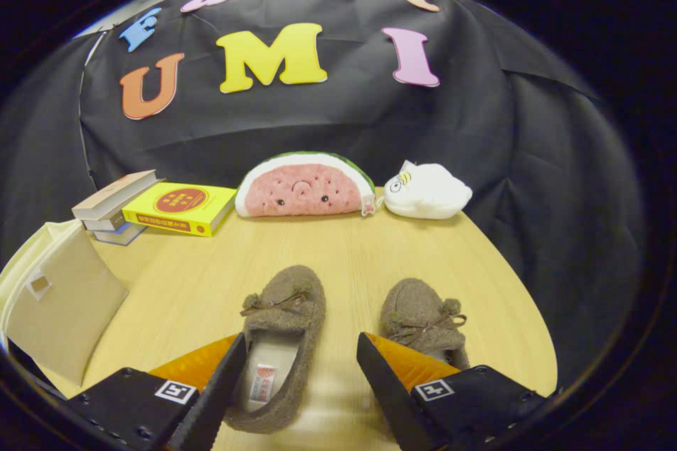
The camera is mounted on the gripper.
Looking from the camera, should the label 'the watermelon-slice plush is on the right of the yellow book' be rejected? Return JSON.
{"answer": "no"}
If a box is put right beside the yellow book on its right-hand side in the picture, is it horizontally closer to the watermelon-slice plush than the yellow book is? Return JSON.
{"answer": "yes"}
